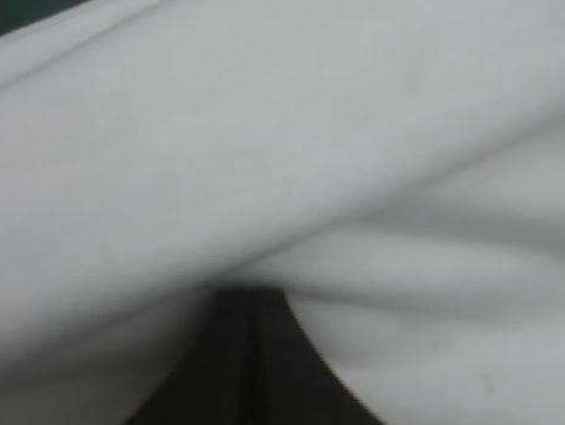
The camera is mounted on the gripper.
The estimated distance from the point at 110,301 to the T-shirt at pixel 230,135 is 4 cm.
The point at 77,159 appears at a camera distance of 10 cm.
The point at 542,30 and the point at 490,355 differ in depth, and the closer of them is the point at 542,30.
